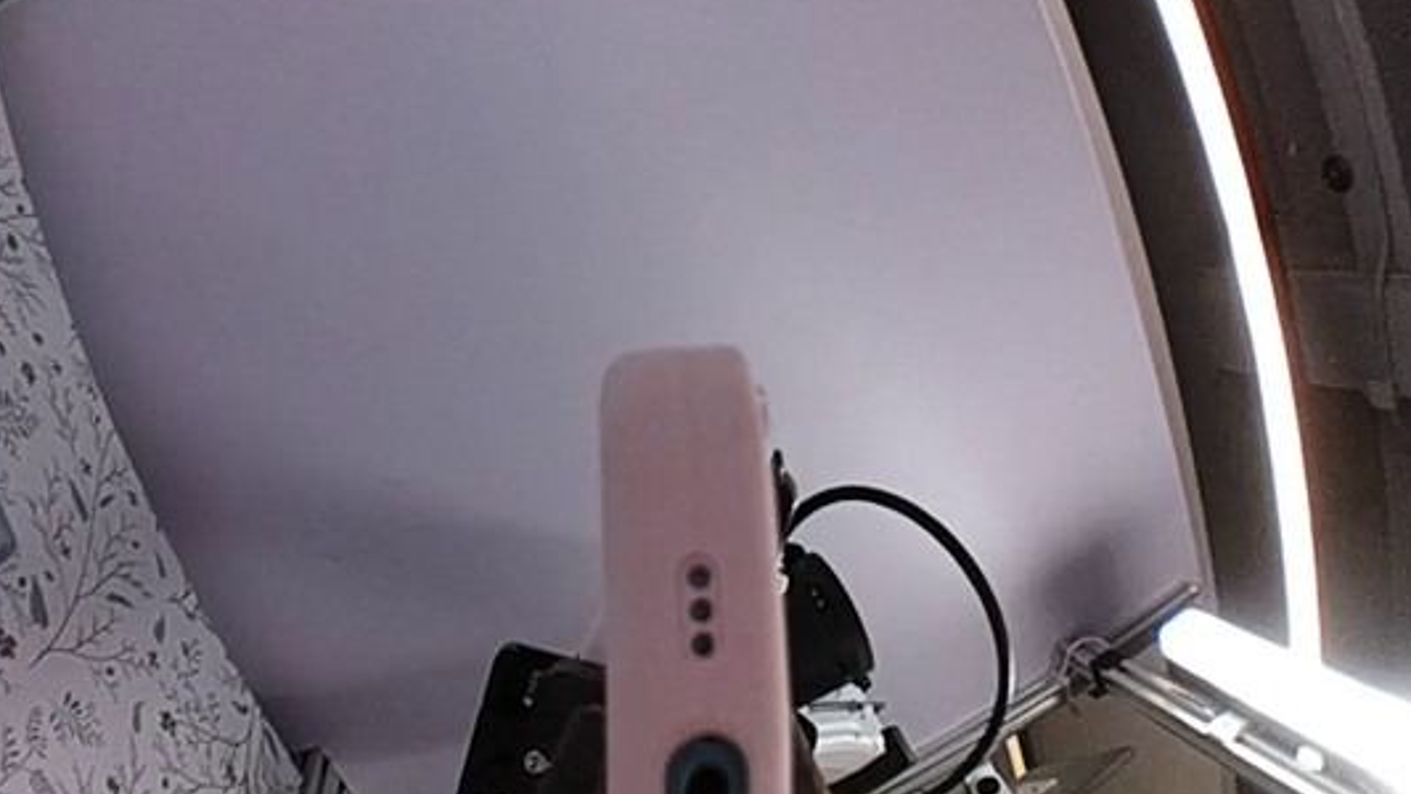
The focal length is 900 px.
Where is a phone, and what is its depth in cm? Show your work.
Pixel: (694, 623)
Opposite edges: (605, 642), (783, 641)
Apparent size = √((783 - 605)² + (642 - 641)²) = 178 px
Real size ≈ 1.2 cm
Depth = focal length · real size / apparent size = 900 · 1.2 / 178 = 6.1 cm
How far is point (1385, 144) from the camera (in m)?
1.766
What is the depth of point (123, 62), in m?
0.634
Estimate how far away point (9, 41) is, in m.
0.603
